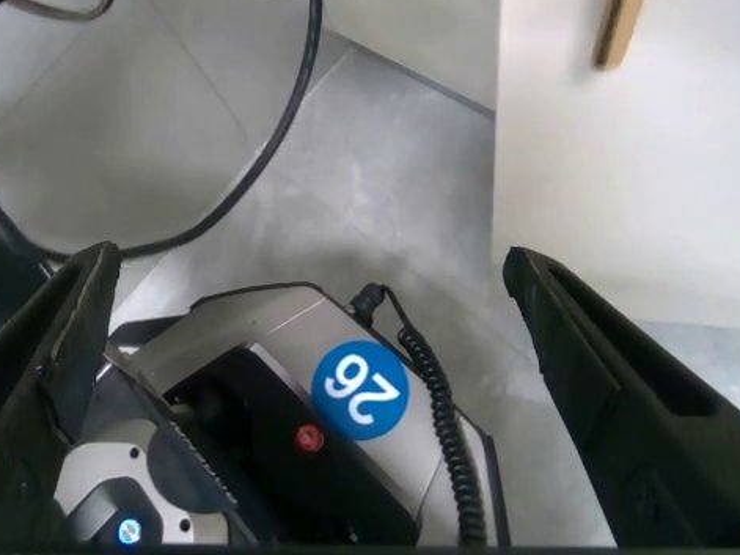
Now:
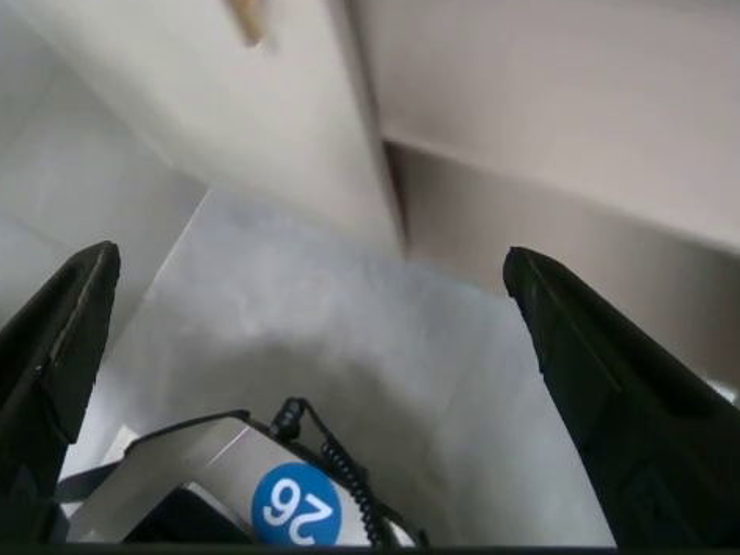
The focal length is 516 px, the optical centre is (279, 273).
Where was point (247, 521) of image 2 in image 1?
[306, 388]
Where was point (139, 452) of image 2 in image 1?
[205, 308]
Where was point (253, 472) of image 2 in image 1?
[321, 343]
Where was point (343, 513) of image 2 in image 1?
[410, 397]
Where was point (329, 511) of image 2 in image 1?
[395, 394]
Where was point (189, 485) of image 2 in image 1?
[251, 345]
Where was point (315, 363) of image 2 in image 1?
[390, 275]
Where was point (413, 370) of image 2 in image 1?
[497, 297]
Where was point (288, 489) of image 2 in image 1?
[355, 366]
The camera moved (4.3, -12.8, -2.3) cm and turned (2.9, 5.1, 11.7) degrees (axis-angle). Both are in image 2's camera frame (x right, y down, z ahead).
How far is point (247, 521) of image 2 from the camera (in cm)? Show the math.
In image 1: (306, 388)
Lens distortion: small
Without the rotation = (306, 388) rotated by (-2.9, -5.1, -11.7) degrees = (286, 412)
Disparity in y = 412 − 521 = -109 px
Pixels from centre = 412 − 273 = 139 px
Depth = (focal length × move down − pixels from centre × move ahead) / disparity = (516 × (-12.8) − 139 × (-2.3)) / (-109) = (-6604.8 − (-319.7)) / (-109) = -6285.1 / (-109) = 57.7 cm
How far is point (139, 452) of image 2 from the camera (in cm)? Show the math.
In image 1: (205, 308)
Lens distortion: small
Without the rotation = (205, 308) rotated by (-2.9, -5.1, -11.7) degrees = (169, 354)
Disparity in y = 354 − 452 = -98 px
Pixels from centre = 354 − 273 = 81 px
Depth = (focal length × move down − pixels from centre × move ahead) / disparity = (516 × (-12.8) − 81 × (-2.3)) / (-98) = (-6604.8 − (-186.3)) / (-98) = -6418.5 / (-98) = 65.5 cm
